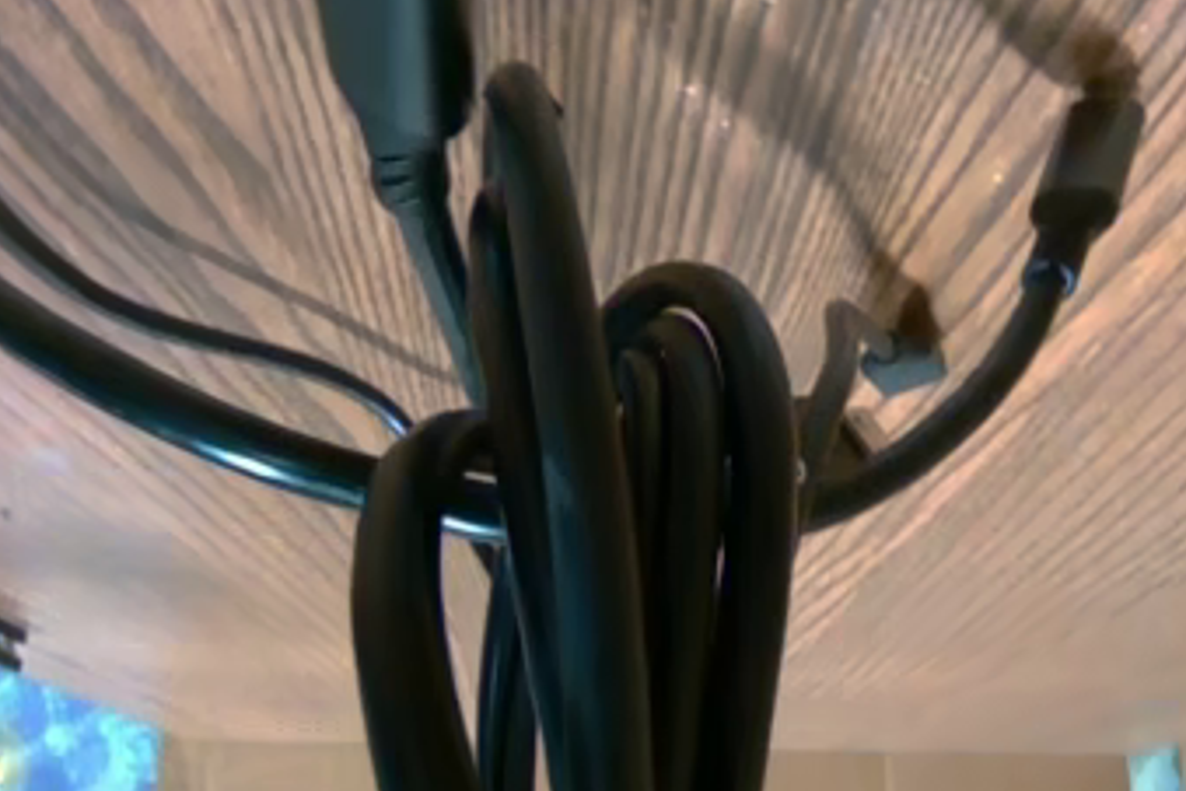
Can you estimate how wide the dark plug seen at 1100,141 actually is? Answer in a sentence.
The real width of the dark plug seen at 1100,141 is roughly 13 mm.

How long is the dark plug seen at 1100,141 at its longest point? Answer in a sentence.
Measured along its longest side, the dark plug seen at 1100,141 is about 27 mm.

Tell me how far into the scene the dark plug seen at 1100,141 sits, measured from the camera. Answer in a sentence.
The scene depth at the dark plug seen at 1100,141 is 169 mm.

